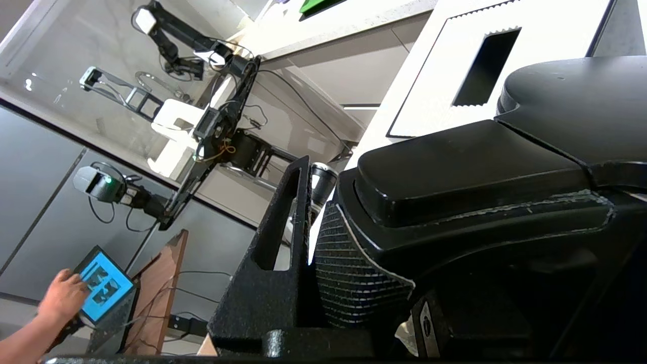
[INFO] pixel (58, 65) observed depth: 5 ft
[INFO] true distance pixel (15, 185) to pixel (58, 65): 2 ft
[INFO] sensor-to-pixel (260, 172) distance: 4 ft
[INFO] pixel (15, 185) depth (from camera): 4 ft
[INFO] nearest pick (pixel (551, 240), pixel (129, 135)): pixel (551, 240)
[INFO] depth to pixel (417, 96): 1 ft
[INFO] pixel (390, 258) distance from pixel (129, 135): 7 ft
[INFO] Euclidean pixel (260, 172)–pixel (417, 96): 4 ft
